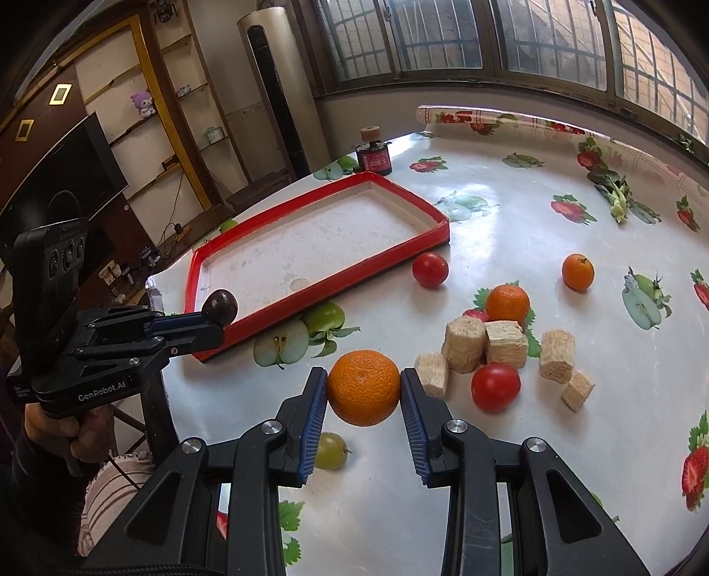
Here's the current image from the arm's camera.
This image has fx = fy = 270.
Q1. Distance of the surface at column 198, row 150 from camera < 0.9 m?
A1. No.

Q2. Distance of the surface at column 504, row 162 from camera < 0.3 m?
A2. No.

Q3. Distance of the surface at column 417, row 397 from camera < 0.2 m?
A3. Yes.

